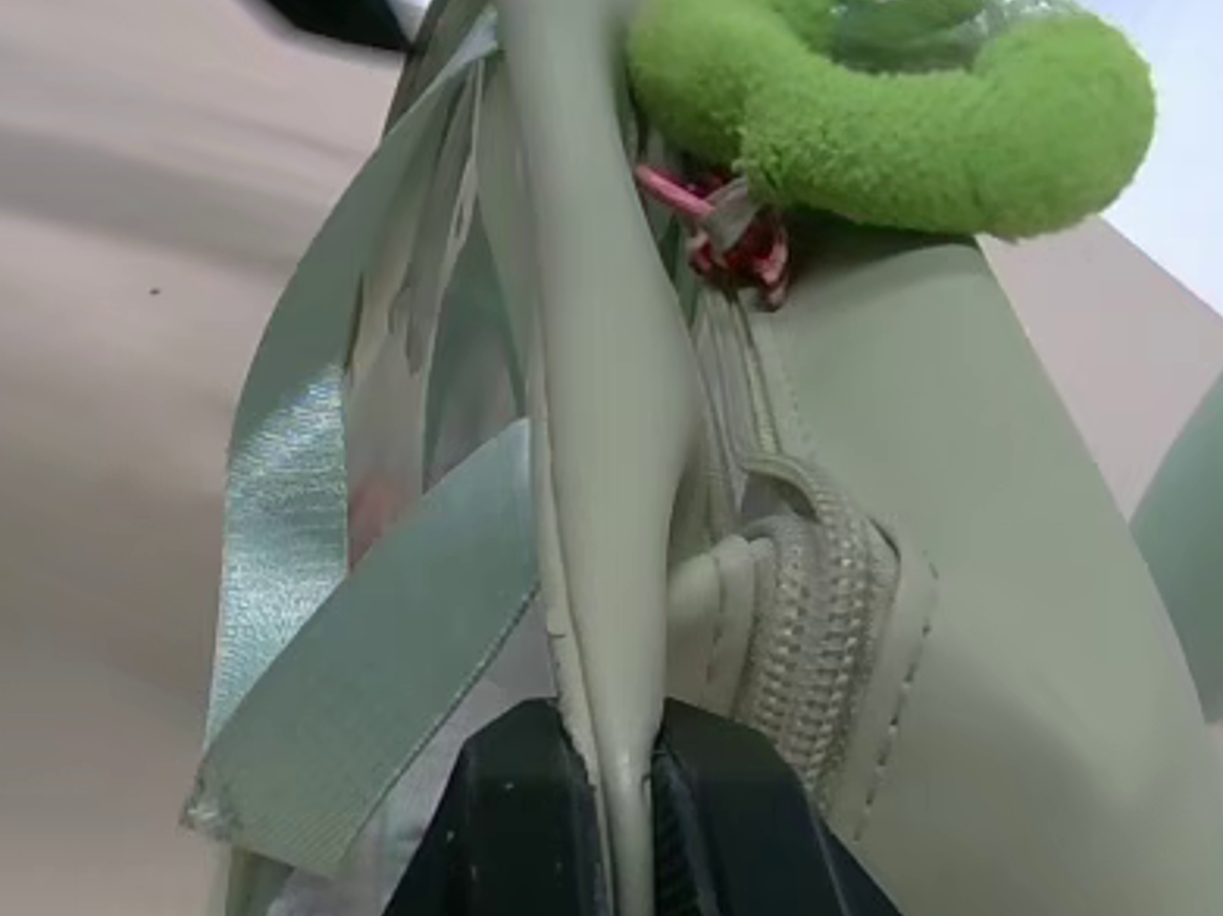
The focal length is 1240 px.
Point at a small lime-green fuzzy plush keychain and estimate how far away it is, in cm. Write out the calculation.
Position in the image: (877, 89)
Endpoints: (630, 53), (1154, 128)
Apparent size = sqrt((1154 - 630)^2 + (128 - 53)^2) = 529 px
Real size: about 6.2 cm
Distance = focal length * real size / apparent size = 1240 * 6.2 / 529 = 14.5 cm
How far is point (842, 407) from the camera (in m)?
0.127
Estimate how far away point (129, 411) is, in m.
0.338
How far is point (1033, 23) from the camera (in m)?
0.142
